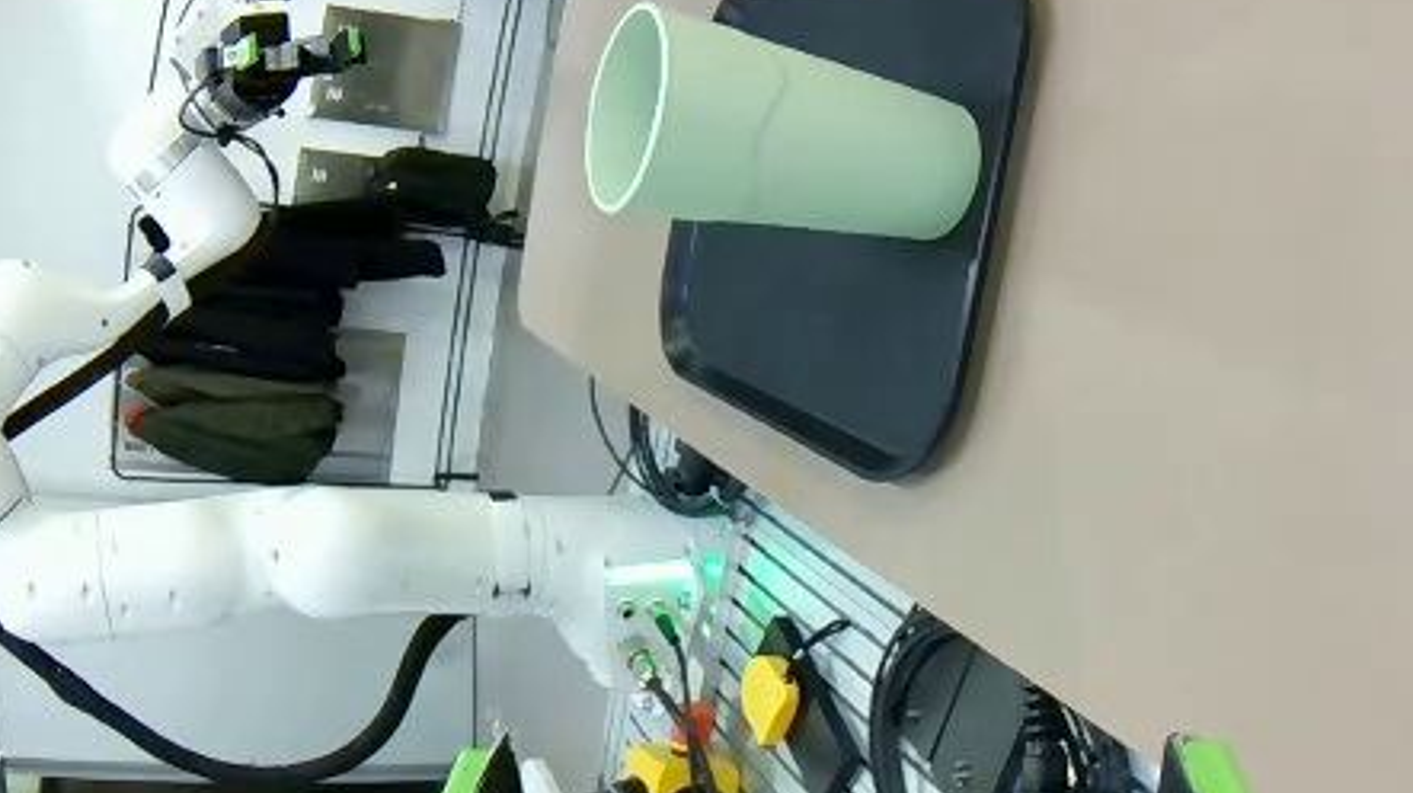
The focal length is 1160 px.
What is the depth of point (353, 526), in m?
0.876
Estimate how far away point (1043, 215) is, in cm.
47.3
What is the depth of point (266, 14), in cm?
88.8
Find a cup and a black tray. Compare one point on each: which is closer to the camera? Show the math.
Cup: pixel (714, 123), depth ≈ 43.1 cm
Black tray: pixel (826, 334), depth ≈ 61.9 cm
Comparison: 43.1 < 61.9
Closer to the camera: cup
